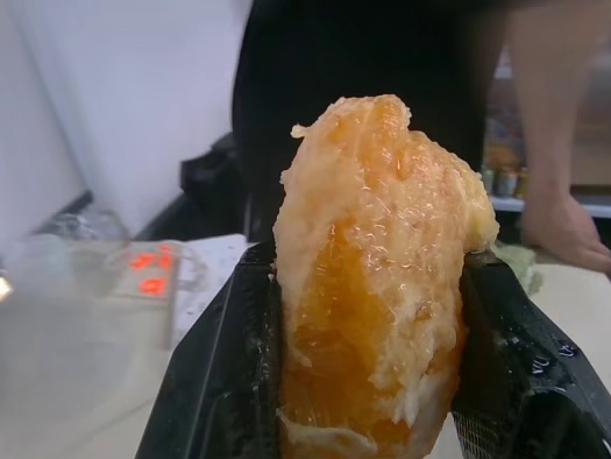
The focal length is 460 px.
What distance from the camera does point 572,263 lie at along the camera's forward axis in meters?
0.58

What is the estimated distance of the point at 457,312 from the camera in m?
0.07

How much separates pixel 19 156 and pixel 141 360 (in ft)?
1.88

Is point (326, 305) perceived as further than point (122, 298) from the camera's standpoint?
No

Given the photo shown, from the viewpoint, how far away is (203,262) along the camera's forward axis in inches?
23.18

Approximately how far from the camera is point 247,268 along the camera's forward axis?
7.5cm

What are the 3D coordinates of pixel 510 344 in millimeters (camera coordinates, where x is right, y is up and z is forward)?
(27, -15, 61)

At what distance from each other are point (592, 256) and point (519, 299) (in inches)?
23.66

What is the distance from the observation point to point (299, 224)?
0.228 ft

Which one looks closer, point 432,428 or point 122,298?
point 432,428

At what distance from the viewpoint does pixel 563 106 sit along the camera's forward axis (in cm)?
51.6

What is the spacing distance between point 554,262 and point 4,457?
62.7 centimetres

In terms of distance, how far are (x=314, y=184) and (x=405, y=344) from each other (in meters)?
0.03

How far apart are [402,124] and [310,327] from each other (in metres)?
0.04

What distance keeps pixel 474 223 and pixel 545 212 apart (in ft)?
1.92

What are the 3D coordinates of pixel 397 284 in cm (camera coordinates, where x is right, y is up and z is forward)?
(1.3, -0.8, 6.4)

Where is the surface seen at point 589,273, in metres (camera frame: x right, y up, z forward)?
(0.354, -0.055, 0.566)

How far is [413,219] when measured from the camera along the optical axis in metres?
0.07

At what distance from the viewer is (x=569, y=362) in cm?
6.2

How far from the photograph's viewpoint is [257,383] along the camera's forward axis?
0.06 m
